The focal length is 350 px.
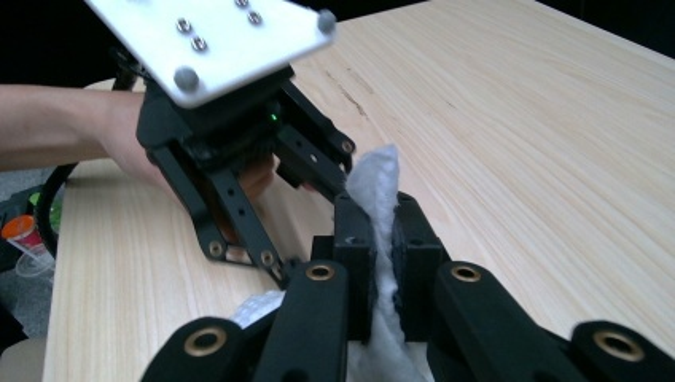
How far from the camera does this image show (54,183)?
28.7cm

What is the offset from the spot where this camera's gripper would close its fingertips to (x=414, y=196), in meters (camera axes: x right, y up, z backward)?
(0.049, 0.002, -0.148)

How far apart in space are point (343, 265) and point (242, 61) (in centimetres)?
7.7

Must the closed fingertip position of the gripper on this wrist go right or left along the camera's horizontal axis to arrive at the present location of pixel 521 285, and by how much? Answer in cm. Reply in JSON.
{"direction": "right", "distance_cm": 10.3}

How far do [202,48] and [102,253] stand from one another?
199 millimetres

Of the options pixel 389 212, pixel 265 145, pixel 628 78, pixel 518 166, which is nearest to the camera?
pixel 389 212

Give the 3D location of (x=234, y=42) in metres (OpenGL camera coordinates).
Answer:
(-0.034, 0.049, -0.114)

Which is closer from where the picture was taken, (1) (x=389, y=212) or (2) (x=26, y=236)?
(1) (x=389, y=212)

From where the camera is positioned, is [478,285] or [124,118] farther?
[124,118]

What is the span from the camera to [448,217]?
0.807 ft

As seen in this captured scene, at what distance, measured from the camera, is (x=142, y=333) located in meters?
0.202

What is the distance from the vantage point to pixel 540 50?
0.395 metres

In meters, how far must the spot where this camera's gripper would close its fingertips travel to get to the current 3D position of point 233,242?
0.074

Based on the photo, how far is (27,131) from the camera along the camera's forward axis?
0.207 m

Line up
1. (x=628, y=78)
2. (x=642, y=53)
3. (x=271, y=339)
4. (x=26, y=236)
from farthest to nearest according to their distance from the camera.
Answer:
(x=26, y=236), (x=642, y=53), (x=628, y=78), (x=271, y=339)

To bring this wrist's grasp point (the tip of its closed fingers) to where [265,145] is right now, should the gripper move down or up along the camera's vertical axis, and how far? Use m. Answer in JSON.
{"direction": "up", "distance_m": 0.029}

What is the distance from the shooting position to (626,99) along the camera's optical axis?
0.325 metres

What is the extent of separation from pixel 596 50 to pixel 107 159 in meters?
0.521

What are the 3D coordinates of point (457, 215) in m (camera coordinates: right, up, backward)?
(0.086, -0.018, -0.246)

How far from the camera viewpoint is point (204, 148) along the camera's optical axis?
5.85 inches

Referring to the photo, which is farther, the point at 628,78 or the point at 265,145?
the point at 628,78

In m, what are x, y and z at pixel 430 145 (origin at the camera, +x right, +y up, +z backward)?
(0.080, 0.039, -0.296)

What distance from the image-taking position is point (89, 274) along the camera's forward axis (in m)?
0.229

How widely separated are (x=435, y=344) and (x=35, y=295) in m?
1.136

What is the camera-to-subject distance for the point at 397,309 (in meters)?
0.080

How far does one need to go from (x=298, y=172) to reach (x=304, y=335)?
133mm

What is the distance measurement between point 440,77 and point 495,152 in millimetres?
121
